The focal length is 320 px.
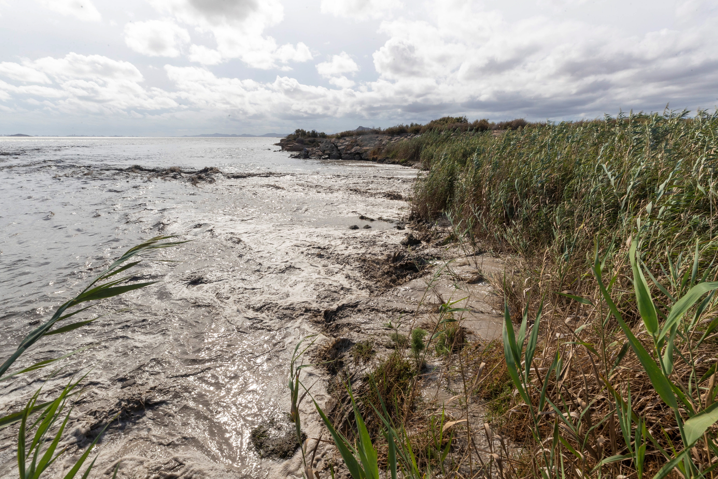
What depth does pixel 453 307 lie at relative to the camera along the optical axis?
350 centimetres

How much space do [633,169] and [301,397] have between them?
3611 mm

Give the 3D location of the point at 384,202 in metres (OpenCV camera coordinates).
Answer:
(0.74, -1.05, 9.33)

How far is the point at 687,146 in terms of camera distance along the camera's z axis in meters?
3.45

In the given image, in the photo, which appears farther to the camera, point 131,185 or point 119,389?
point 131,185

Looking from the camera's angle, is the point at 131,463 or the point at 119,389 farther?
the point at 119,389

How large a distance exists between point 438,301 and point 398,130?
27.6 metres

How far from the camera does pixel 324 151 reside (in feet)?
90.5

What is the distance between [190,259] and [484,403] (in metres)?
4.76

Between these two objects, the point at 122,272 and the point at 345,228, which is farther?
the point at 345,228

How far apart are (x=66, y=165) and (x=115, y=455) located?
2018 centimetres

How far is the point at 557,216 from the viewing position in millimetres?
3248

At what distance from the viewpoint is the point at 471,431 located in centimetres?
200

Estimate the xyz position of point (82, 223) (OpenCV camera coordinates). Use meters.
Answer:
(-5.93, -0.34, 6.96)

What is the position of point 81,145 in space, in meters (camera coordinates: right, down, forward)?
(-37.47, -12.76, 43.91)

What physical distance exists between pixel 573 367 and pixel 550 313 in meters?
0.34

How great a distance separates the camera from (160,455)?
216cm

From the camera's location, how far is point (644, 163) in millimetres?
2986

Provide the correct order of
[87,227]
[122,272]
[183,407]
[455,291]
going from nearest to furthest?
[183,407] < [455,291] < [122,272] < [87,227]

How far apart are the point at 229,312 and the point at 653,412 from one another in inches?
145

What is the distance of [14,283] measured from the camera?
14.1 feet

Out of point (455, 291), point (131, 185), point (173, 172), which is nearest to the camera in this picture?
point (455, 291)

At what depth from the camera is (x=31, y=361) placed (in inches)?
116
